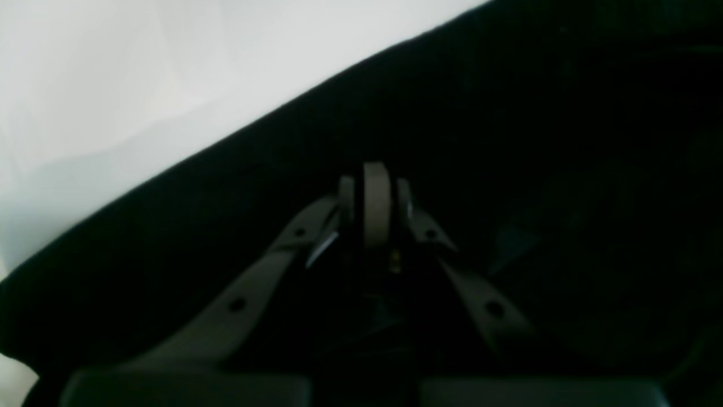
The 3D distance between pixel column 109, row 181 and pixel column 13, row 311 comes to 2.4 inches.
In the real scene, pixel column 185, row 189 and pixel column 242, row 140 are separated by 1.3 inches, point to point.
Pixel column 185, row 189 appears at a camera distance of 5.2 inches.
